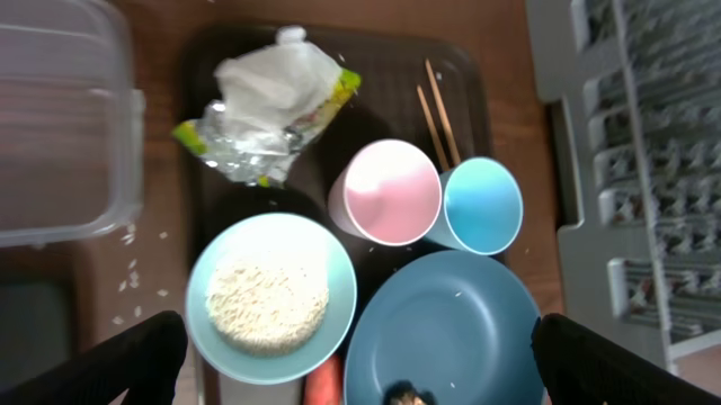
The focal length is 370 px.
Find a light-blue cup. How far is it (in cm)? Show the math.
Position in the image: (477, 226)
Edges: (468, 250), (491, 159)
Span in pixels = √((491 - 468)² + (250 - 159)²) = 94 px
True span ≈ 7.6 cm
Depth = focal length · true span / span in pixels = 370 · 7.6 / 94 = 29.9 cm
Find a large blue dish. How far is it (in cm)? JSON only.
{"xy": [442, 336], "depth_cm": 35.4}
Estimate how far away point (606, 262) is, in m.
0.376
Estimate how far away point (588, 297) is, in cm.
39.6
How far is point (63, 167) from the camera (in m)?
0.263
